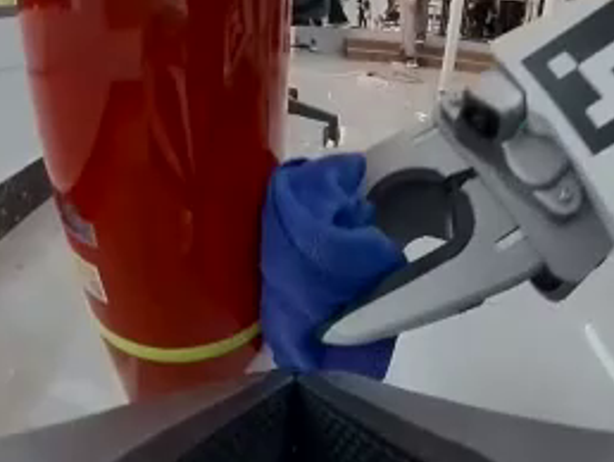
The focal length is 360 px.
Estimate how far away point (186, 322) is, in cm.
15.6
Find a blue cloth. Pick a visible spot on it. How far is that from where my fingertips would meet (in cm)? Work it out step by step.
Where the fingertips would meet: at (309, 364), depth ~ 11.0 cm
Blue cloth: at (324, 253), depth ~ 13.8 cm
Forward = object depth - fingertip depth = 13.8 - 11.0 = 2.8 cm
Right of the fingertips ~ 0.8 cm
Down from the fingertips ~ -3.2 cm
Distance = sqrt(forward**2 + right**2 + down**2) = sqrt(2.8**2 + 0.8**2 + (-3.2)**2) = 4.3 cm
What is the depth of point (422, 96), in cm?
187.6
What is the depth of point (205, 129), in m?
0.128
